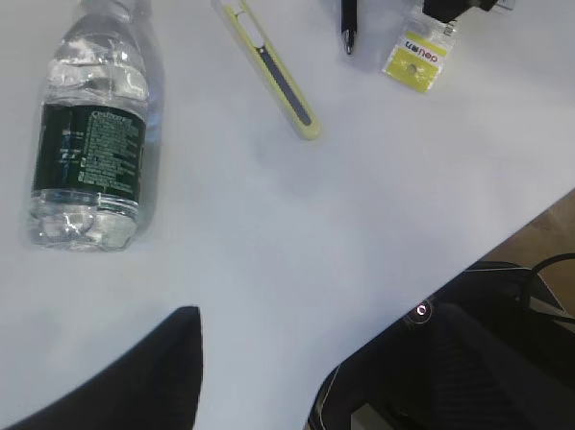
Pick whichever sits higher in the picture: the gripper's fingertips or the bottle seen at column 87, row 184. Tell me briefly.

In the picture, the bottle seen at column 87, row 184 appears higher than the gripper's fingertips.

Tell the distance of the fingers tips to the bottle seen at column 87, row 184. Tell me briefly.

The bottle seen at column 87, row 184 sits 20.1 centimeters from the gripper's fingertips.

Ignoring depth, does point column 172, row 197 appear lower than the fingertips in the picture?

No.

